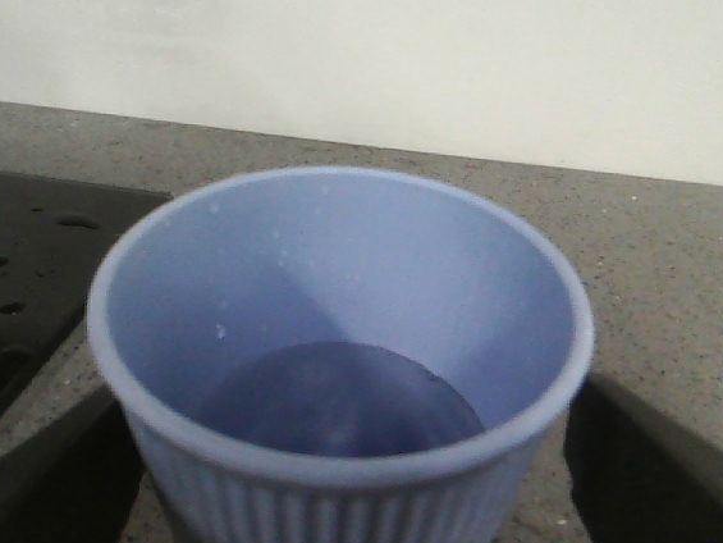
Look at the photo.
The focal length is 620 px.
Of the spot at pixel (86, 231) and the spot at pixel (686, 33), the more remote from the camera is the spot at pixel (686, 33).
Taking depth into account, the spot at pixel (86, 231) and the spot at pixel (686, 33) are 33.5 cm apart.
Looking through the camera, the spot at pixel (407, 428) is about 12.5 cm away.
Of the spot at pixel (27, 181) and the spot at pixel (37, 290), the one in front from the camera's view is the spot at pixel (37, 290).
The distance from the camera to the spot at pixel (698, 324) is 28.2 cm.
The depth at the spot at pixel (719, 319) is 28.6 cm.
The 3D distance between the spot at pixel (407, 428) and the spot at pixel (719, 319) comes to 22.3 cm.
